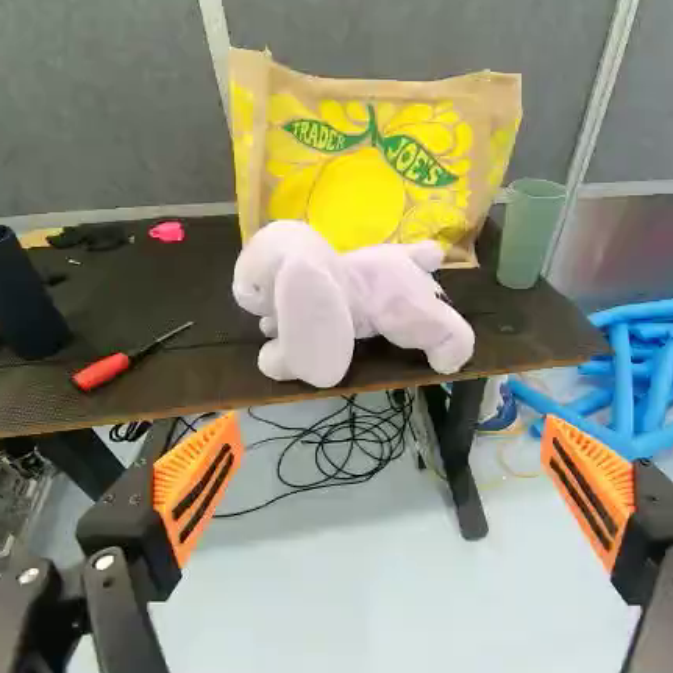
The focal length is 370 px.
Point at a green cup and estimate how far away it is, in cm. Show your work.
Position in the image: (530, 231)
Edges: (523, 288), (539, 180)
Apparent size = √((539 − 523)² + (288 − 180)²) = 109 px
Real size ≈ 18.0 cm
Distance = focal length × real size / apparent size = 370 × 18.0 / 109 = 61.1 cm
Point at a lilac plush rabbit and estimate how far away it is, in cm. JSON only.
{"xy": [347, 308], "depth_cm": 43.4}
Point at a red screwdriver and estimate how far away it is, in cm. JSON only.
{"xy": [113, 367], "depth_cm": 49.6}
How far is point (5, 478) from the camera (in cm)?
82.2
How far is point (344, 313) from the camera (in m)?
0.431
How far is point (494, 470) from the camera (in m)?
1.114
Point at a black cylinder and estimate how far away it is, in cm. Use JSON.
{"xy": [0, 289], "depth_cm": 45.8}
